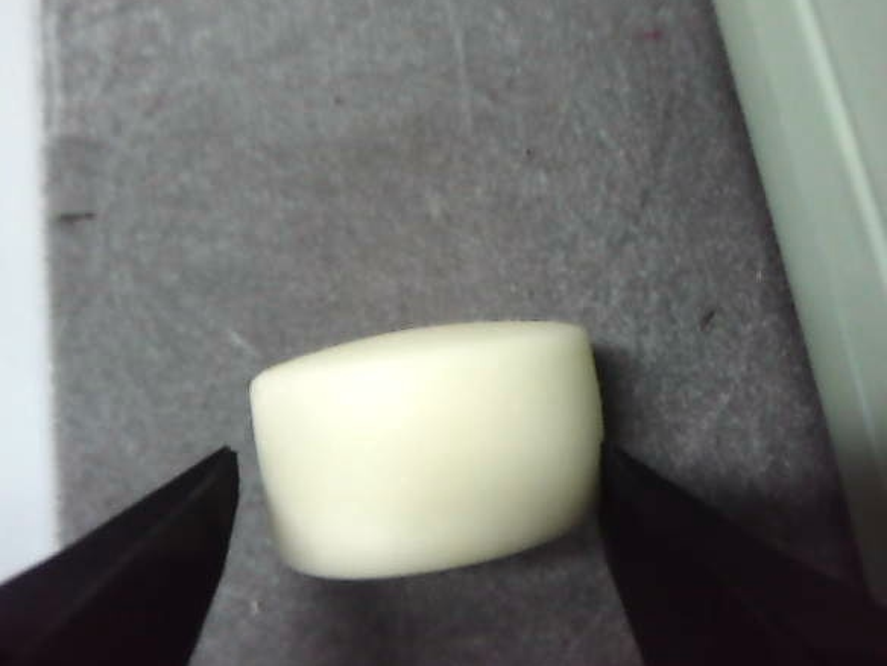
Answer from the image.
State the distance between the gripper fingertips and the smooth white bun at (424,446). roughly 25 millimetres
